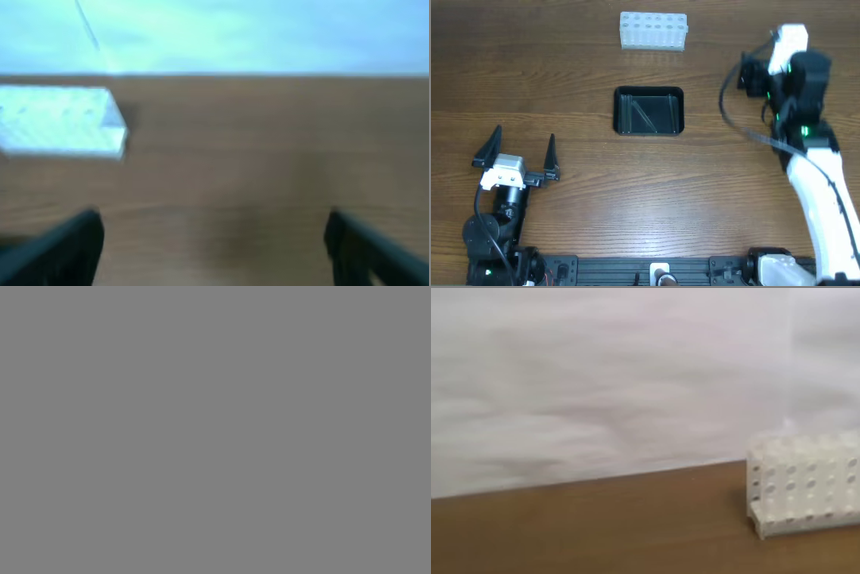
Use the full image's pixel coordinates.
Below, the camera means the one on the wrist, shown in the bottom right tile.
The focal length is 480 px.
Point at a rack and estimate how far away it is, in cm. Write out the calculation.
Pixel: (832, 481)
Endpoints: (831, 433), (842, 524)
Span in the image = √((842 − 831)² + (524 − 433)²) = 92 px
Physical span ≈ 10.0 cm
Distance from the camera = focal length × physical span ÷ span in the image = 480 × 10.0 ÷ 92 = 52.2 cm
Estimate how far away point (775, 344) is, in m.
0.642
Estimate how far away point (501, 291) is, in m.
0.574
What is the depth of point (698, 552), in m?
0.507
